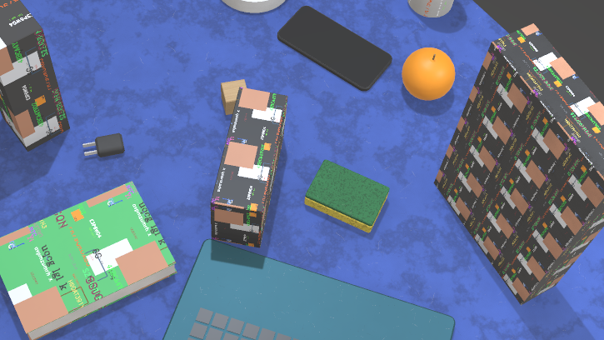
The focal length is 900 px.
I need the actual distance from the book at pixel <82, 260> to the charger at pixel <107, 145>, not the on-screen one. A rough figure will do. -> 17 cm.
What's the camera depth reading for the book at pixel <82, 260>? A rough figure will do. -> 105 cm.
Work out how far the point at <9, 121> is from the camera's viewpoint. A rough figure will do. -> 114 cm.
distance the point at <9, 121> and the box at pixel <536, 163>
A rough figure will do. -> 65 cm.
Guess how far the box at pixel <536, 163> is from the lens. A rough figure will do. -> 93 cm.
